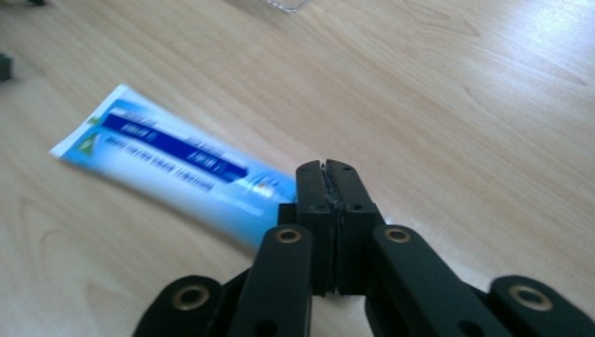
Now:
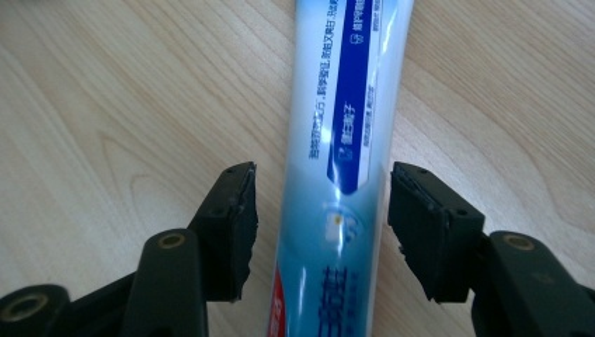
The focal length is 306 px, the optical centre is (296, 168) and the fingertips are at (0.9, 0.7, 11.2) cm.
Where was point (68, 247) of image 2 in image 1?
out of view
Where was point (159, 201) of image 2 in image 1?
[67, 254]
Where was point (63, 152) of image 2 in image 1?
out of view
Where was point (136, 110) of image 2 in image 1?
[59, 176]
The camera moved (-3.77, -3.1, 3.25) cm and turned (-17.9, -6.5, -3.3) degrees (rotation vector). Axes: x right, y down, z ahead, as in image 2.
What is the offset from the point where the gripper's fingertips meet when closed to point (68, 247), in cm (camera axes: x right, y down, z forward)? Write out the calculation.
In image 1: out of view, so can't triangulate
Estimated depth ≈ 15.2 cm
Right of the camera ≈ -11.5 cm
Down from the camera ≈ 4.0 cm
Offset = (right, down, depth) - fingertips = (-11.5, 4.0, 15.2) - (0.9, 0.7, 11.2) = (-12.4, 3.3, 4.0) cm
Between the fingers? no
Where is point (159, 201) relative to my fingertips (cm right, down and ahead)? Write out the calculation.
In image 1: (67, 254)
Lens distortion: small
Without the rotation = (67, 254) rotated by (17.9, 6.5, 3.3) degrees = (121, 143)
Parallax in y = 143 - 201 = -58 px
Pixels from centre = 143 - 168 = -25 px
Depth = (focal length · move down - pixels from centre · move ahead) / parallax = (306 · (-3.1) - (-25) · 3.25) / (-58) = (-948.6 - (-81.25)) / (-58) = -867.35 / (-58) = 15.0 cm
Right of the camera = (x - centre x) · depth / focal length = (159 - 296) · 15.0 / 306 = -6.7 cm
Down from the camera = (y - centre y) · depth / focal length = (201 - 168) · 15.0 / 306 = 1.6 cm
Offset = (right, down, depth) - fingertips = (-6.7, 1.6, 15.0) - (0.9, 0.7, 11.2) = (-7.6, 0.9, 3.8) cm
Between the fingers? no
